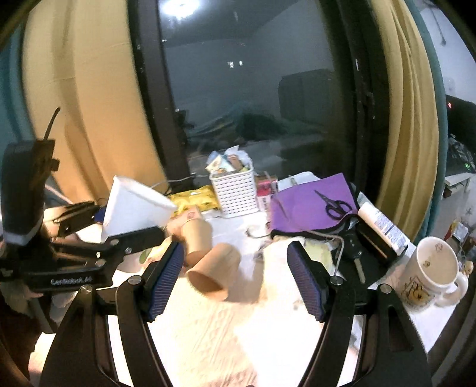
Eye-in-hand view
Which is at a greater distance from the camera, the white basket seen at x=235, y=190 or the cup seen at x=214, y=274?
The white basket.

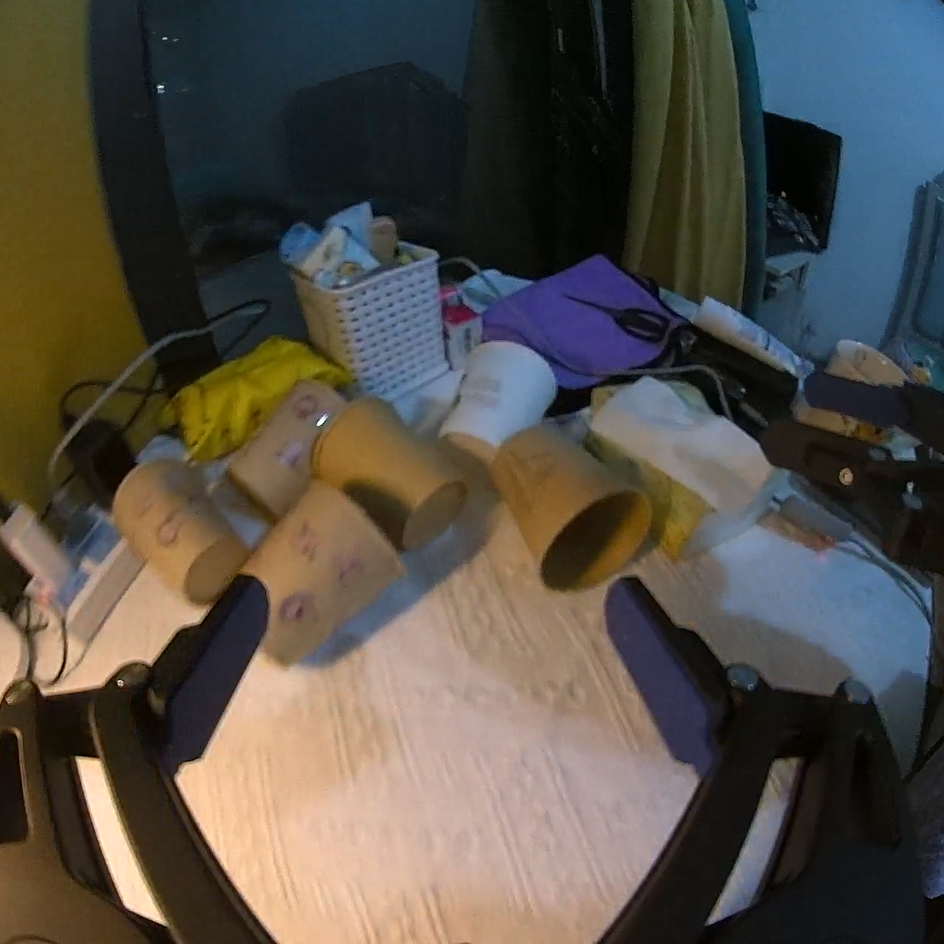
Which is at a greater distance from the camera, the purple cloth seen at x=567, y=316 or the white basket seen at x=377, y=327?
The purple cloth.

